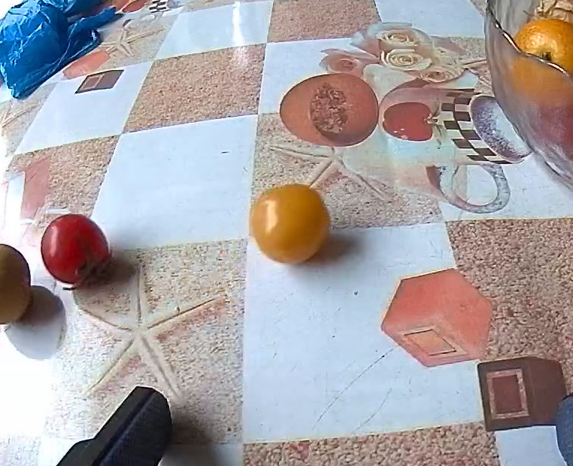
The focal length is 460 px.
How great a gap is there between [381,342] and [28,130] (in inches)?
8.27

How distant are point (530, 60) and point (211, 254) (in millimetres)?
118

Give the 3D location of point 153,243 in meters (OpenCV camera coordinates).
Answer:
(-0.046, 0.003, 0.155)

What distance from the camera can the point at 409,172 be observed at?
162 mm

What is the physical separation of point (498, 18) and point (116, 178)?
6.43 inches

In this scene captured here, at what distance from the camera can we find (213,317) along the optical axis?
134 mm

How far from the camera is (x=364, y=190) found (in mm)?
159

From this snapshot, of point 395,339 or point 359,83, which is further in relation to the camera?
point 359,83

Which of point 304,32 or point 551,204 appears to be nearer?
point 551,204

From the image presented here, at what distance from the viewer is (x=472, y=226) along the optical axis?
143 millimetres

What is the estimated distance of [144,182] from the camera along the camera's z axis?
176mm

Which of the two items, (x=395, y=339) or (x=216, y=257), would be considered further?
(x=216, y=257)

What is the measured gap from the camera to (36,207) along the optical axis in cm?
17.8

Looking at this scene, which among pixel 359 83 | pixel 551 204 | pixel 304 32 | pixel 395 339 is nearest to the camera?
pixel 395 339

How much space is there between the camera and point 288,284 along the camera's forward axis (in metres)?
0.14

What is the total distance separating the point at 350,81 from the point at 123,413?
0.17m

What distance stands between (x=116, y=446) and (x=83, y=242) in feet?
0.23

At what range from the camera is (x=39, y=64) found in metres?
0.25

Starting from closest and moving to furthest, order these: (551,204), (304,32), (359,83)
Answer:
1. (551,204)
2. (359,83)
3. (304,32)

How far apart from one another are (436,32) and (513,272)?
0.525 ft

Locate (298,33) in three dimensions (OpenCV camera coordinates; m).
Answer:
(0.004, -0.110, 0.240)

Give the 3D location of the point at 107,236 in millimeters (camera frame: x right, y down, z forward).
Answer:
(-66, 1, 161)

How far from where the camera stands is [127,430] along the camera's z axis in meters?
0.09
